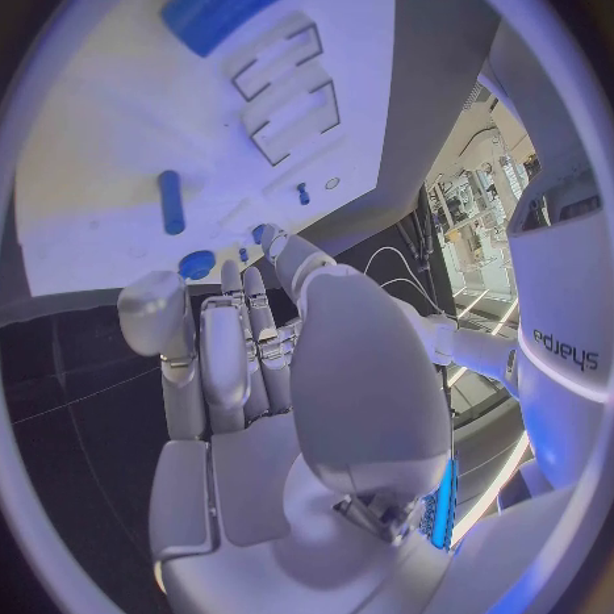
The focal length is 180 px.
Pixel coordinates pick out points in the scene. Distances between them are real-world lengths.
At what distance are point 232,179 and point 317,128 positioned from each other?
8.9cm

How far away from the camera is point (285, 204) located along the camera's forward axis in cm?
22.8

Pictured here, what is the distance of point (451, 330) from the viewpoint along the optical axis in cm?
39.5

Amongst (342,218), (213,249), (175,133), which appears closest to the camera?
(175,133)

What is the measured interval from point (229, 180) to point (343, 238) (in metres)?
0.438

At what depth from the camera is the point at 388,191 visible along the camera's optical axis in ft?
1.090

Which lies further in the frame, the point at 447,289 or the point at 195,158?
the point at 447,289

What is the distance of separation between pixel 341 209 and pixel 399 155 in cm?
13.9

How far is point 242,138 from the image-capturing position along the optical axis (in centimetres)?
11.4

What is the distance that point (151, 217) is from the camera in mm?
124

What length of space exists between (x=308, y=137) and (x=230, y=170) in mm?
74

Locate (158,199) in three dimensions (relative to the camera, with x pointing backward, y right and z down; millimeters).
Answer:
(-114, -132, -77)

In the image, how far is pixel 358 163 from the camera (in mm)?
207

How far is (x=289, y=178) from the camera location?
7.20 inches

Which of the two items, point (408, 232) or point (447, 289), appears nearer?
point (408, 232)

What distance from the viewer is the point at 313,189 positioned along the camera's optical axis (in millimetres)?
222

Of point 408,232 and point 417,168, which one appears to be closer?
point 417,168

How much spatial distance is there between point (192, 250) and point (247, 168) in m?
0.134

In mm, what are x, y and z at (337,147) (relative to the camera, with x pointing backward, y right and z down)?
(-164, 34, -140)

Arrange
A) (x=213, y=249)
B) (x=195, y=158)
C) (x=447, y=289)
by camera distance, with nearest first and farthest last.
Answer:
(x=195, y=158), (x=213, y=249), (x=447, y=289)

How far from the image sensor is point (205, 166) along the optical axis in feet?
0.387

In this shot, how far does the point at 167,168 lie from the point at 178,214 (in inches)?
1.71

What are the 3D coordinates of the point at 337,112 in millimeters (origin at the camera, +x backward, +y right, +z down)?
(-105, 24, -121)
